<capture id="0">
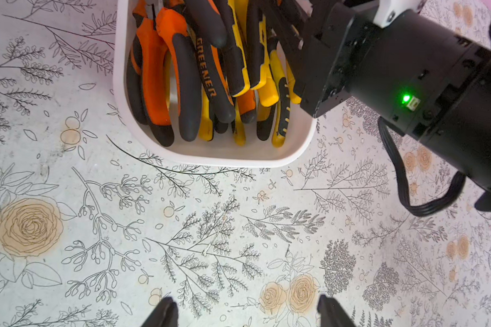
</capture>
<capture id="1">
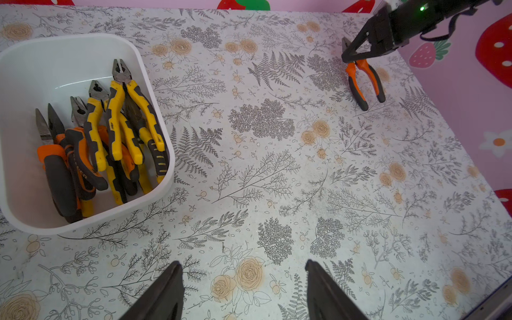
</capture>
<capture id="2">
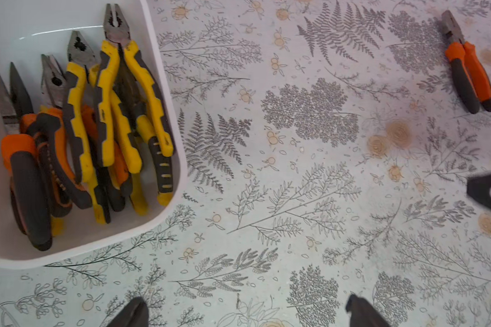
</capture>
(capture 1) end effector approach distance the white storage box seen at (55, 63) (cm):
21.9
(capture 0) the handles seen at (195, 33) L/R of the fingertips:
left
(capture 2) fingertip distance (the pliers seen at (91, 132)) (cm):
22.2
